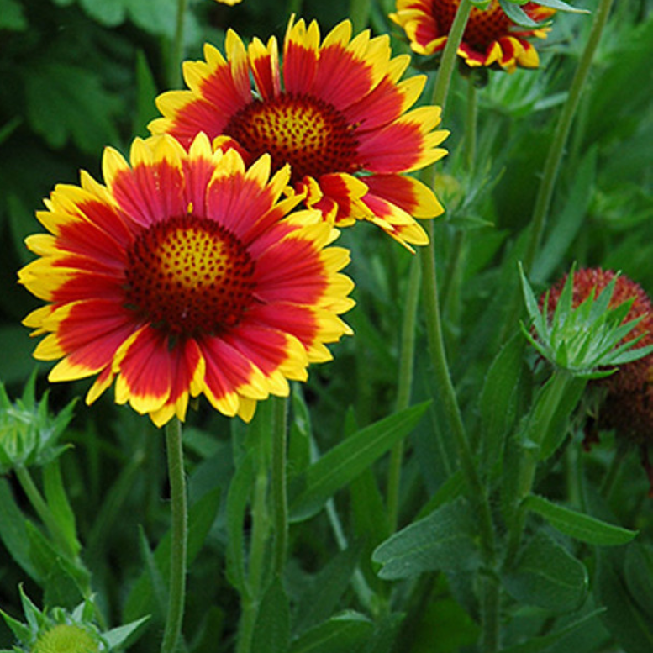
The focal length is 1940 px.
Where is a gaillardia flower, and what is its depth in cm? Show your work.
Position in the image: (186, 281)
Endpoints: (28, 265), (351, 302)
Size in the image = √((351 - 28)² + (302 - 265)²) = 325 px
Physical size ≈ 6.8 cm
Distance from the camera = focal length · physical size / size in the image = 1940 · 6.8 / 325 = 40.6 cm
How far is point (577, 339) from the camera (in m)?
0.432
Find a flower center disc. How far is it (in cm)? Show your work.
Position in the image: (189, 276)
Endpoints: (129, 249), (250, 303)
Size in the image = √((250 - 129)² + (303 - 249)²) = 133 px
Physical size ≈ 2.8 cm
Distance from the camera = focal length · physical size / size in the image = 1940 · 2.8 / 133 = 40.8 cm
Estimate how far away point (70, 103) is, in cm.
66.4
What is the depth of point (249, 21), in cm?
76.0
